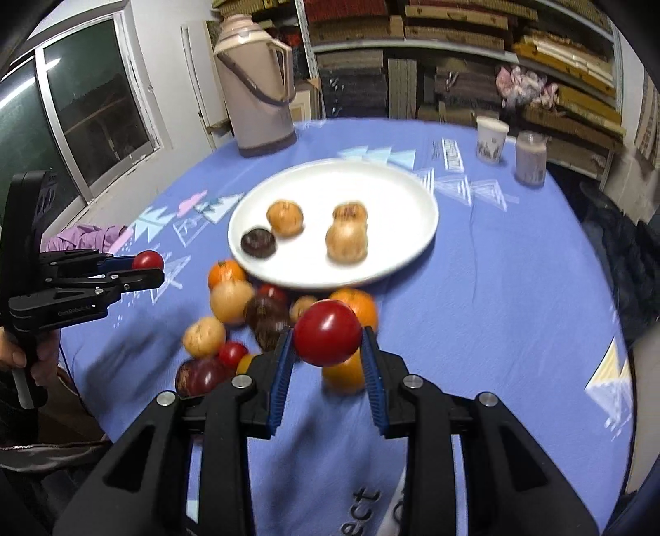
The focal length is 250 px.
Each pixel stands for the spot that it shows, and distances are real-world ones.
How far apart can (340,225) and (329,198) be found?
0.122 m

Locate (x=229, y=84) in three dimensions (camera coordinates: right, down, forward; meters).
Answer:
(-0.221, -0.429, 0.432)

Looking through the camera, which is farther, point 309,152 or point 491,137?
point 309,152

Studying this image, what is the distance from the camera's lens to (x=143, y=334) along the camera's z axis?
24.6cm

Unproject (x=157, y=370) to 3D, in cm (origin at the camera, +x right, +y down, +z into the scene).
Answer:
(-17.9, 10.5, 21.1)

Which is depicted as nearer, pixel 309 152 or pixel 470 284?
pixel 470 284

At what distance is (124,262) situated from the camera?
7.16 inches

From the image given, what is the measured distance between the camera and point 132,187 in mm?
1029

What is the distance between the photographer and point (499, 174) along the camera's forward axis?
0.371 m

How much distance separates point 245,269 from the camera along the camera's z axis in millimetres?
244

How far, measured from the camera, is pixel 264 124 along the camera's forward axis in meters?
0.511

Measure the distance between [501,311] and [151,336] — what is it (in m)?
0.382

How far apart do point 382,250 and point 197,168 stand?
58.0 cm

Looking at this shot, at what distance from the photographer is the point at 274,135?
539 millimetres

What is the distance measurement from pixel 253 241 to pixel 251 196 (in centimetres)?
10.7

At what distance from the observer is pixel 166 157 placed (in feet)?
3.870

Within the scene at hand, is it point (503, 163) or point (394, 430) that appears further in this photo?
point (503, 163)
